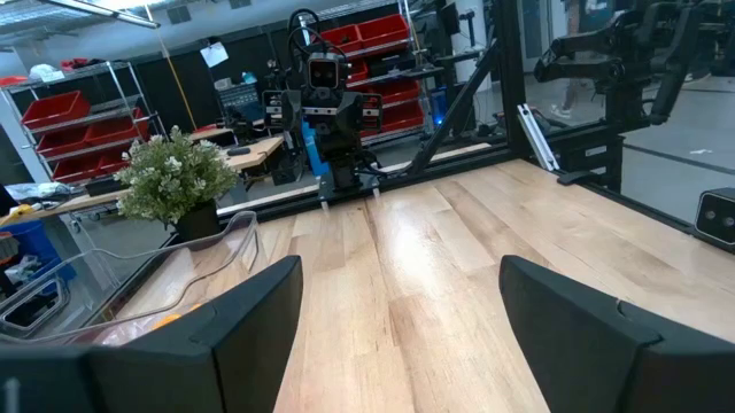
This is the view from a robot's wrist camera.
Operator: Would you say the spot at pixel (366,73) is behind the spot at pixel (319,46), depth-wise, from the camera's view? (yes/no)
Robot: Yes
Operator: Estimate depth: the spot at pixel (471,288).
Robot: Close to 40.6 cm.
Operator: Is the spot at pixel (151,129) more distant from the camera than 200 cm? (yes/no)
Robot: Yes
Operator: Tell me which of the spot at pixel (198,227) and the spot at pixel (567,134) is more distant from the lens.
Robot: The spot at pixel (567,134) lies farther out.
Operator: Depth reading at the spot at pixel (381,341)?
Robot: I'd estimate 36.3 cm.
Operator: The spot at pixel (471,288) and the spot at pixel (151,129): distance?
Robot: 401.7 cm
